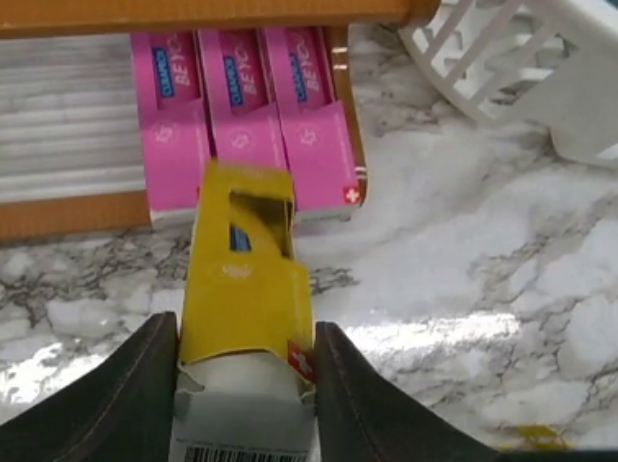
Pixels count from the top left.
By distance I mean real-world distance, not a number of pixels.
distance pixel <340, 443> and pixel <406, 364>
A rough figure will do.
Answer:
I'd say 32cm.
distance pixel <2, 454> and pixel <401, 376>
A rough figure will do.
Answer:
I'd say 34cm.
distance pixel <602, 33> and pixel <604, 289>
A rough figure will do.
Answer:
I'd say 20cm.
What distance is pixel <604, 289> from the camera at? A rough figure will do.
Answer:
Approximately 43cm.
